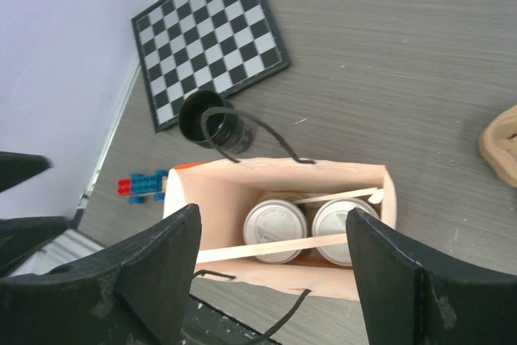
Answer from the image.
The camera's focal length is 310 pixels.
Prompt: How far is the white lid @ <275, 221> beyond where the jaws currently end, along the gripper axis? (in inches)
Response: 5.7 inches

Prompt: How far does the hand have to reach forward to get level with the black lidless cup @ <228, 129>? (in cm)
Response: 28.9 centimeters

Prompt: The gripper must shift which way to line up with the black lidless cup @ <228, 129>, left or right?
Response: left

